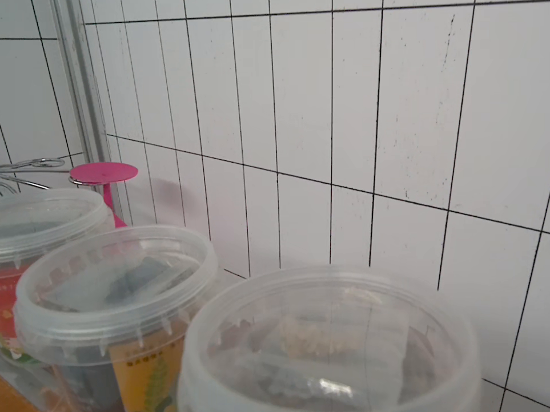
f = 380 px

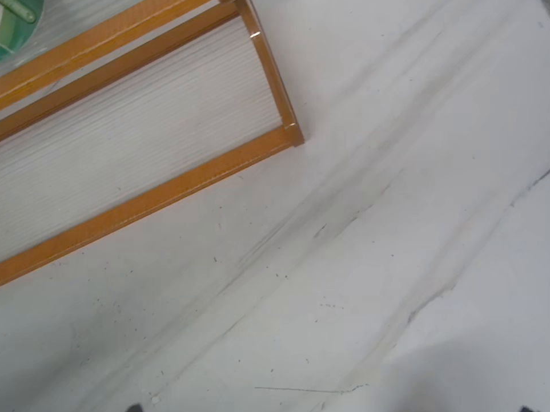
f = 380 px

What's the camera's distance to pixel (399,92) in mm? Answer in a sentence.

Measured from the camera, pixel (399,92) is 366 mm away.

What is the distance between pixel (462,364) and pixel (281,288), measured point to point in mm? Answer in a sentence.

The straight-line distance between pixel (462,364) and pixel (281,288) is 163 mm.

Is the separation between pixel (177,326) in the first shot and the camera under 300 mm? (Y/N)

Y

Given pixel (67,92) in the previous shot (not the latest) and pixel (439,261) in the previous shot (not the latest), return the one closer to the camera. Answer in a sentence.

Of pixel (67,92) in the previous shot (not the latest) and pixel (439,261) in the previous shot (not the latest), nearest the camera position is pixel (439,261) in the previous shot (not the latest).

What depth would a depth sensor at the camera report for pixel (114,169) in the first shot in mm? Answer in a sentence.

Measured from the camera, pixel (114,169) in the first shot is 535 mm away.

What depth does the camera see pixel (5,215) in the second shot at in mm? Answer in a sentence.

From where the picture was taken, pixel (5,215) in the second shot is about 489 mm away.

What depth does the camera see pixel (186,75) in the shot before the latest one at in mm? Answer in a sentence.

The depth of pixel (186,75) in the shot before the latest one is 527 mm.

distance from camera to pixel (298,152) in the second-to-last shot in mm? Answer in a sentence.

The z-distance from the camera to pixel (298,152) in the second-to-last shot is 438 mm.

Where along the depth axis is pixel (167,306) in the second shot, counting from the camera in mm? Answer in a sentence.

From the lens, pixel (167,306) in the second shot is about 386 mm away.

